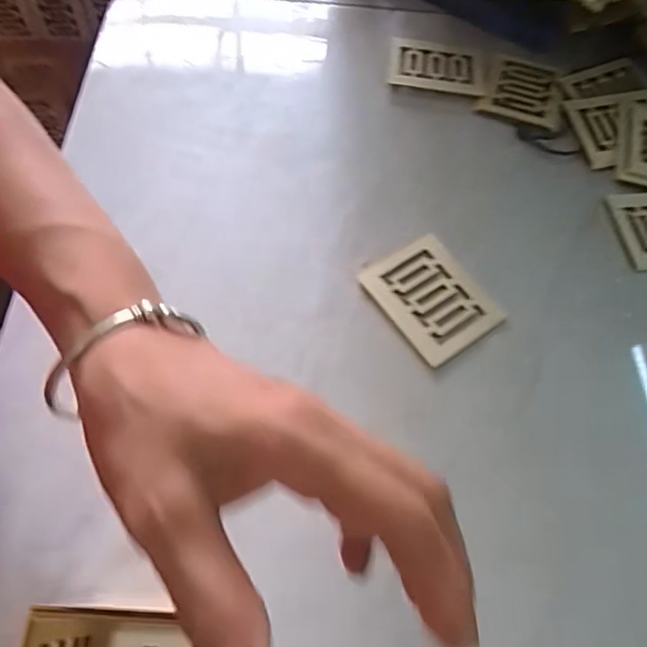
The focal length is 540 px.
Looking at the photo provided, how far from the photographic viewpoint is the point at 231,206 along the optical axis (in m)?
0.398

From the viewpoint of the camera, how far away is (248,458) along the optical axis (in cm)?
15.6

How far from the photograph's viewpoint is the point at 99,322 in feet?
0.579

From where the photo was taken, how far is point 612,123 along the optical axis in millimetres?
431

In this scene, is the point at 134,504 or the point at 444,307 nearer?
the point at 134,504

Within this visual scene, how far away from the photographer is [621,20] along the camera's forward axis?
46.1cm

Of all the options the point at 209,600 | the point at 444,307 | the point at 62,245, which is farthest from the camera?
the point at 444,307

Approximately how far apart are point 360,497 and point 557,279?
0.950ft

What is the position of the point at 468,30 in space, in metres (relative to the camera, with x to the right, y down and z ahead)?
(0.128, -0.259, 0.480)

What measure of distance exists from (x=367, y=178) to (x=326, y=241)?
61mm

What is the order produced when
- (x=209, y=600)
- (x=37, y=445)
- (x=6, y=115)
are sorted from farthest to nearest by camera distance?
(x=37, y=445)
(x=6, y=115)
(x=209, y=600)

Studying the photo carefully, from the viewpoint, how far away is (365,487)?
154 mm

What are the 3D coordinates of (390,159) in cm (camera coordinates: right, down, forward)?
(5.1, -12.4, 41.3)

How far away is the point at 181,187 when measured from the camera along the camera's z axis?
403 millimetres

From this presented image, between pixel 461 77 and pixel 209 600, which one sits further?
pixel 461 77

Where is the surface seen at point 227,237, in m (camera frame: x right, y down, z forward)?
(-0.068, -0.061, 0.387)

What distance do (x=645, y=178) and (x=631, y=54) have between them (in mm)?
133

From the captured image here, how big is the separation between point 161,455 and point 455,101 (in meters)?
0.396

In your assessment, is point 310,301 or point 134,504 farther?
point 310,301

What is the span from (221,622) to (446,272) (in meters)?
0.278

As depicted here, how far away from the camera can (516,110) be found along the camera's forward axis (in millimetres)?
442

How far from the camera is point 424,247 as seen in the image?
14.94 inches

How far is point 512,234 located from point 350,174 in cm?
12.6
